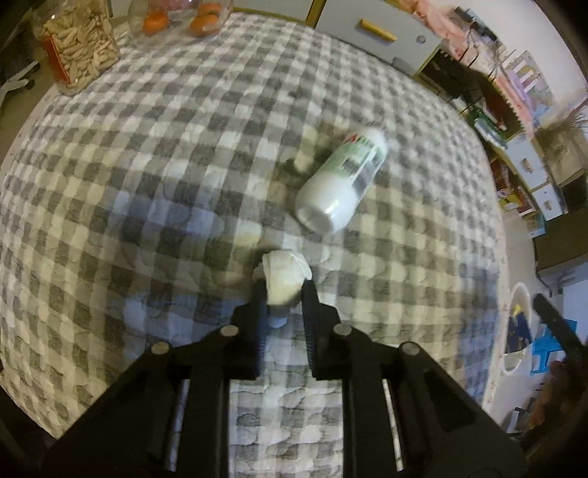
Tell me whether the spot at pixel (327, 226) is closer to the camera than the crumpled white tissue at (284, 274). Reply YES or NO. NO
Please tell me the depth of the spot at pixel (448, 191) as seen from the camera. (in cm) 21.3 centimeters
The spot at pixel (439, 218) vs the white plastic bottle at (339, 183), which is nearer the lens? the white plastic bottle at (339, 183)
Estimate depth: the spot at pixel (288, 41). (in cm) 22.1 centimeters
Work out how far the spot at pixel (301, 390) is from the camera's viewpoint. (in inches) 4.8 inches
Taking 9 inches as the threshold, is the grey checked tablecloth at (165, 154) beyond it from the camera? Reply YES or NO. NO
